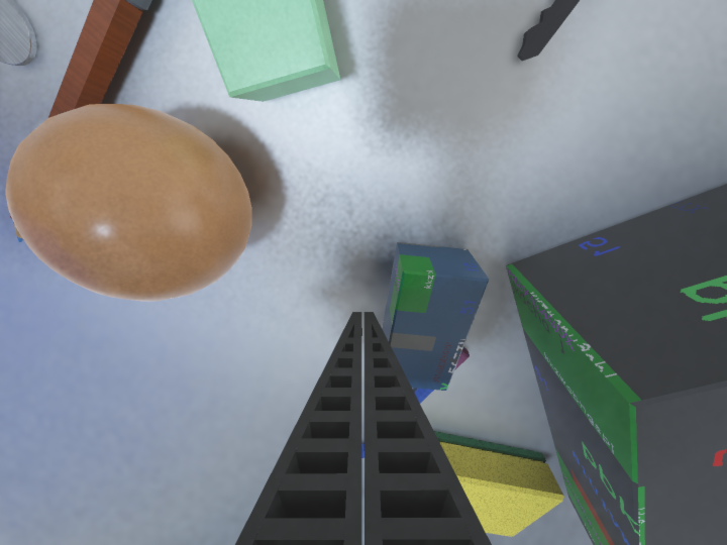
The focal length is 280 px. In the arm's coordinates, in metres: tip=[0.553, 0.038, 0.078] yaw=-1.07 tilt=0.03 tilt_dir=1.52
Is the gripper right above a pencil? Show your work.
Pencil: pixel (97, 55)
Going straight down, the gripper lands at: (363, 298)
Error right in the picture ≈ -0.080 m
Error up in the picture ≈ 0.094 m
Picture right, in the arm's axes = (cos(yaw), sin(yaw)) = (cos(-1.07), sin(-1.07)) = (0.480, -0.877)
Picture up, in the arm's axes = (-sin(yaw), cos(yaw)) = (0.877, 0.480)
Move = error right × picture right + error up × picture up = -0.080 × (0.480, -0.877) + 0.094 × (0.877, 0.480) = (0.044, 0.115) m
Target = tip + move = (0.553, 0.038) + (0.044, 0.115) = (0.597, 0.153) m
Distance to move = √(0.044² + 0.115²) = 0.123 m
Lined up (within 0.02 m)? 0.123 ≥ 0.02, so no
